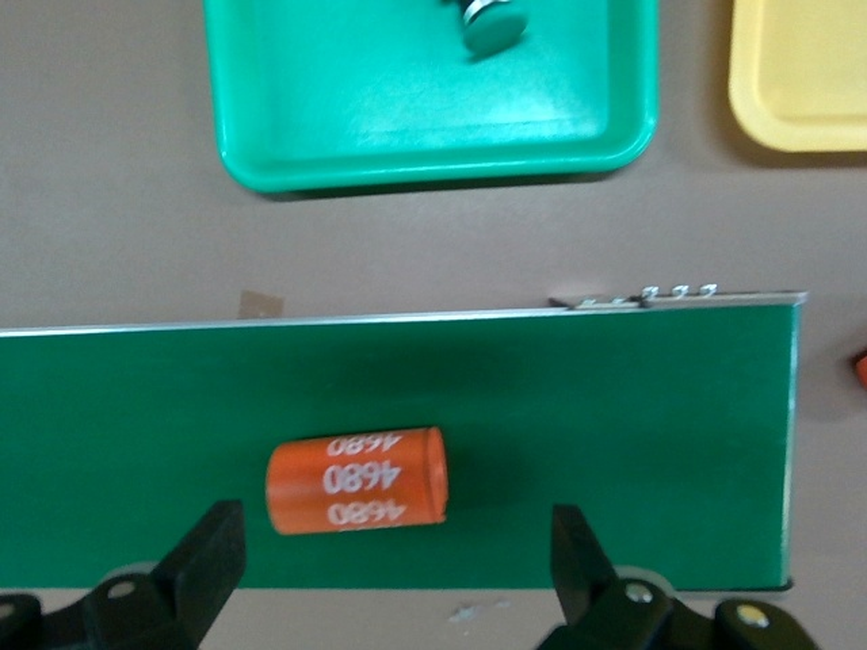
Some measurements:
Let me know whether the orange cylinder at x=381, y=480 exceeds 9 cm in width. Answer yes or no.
no
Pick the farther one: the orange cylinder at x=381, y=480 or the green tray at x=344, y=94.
the green tray
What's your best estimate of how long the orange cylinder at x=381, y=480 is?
8.2 cm
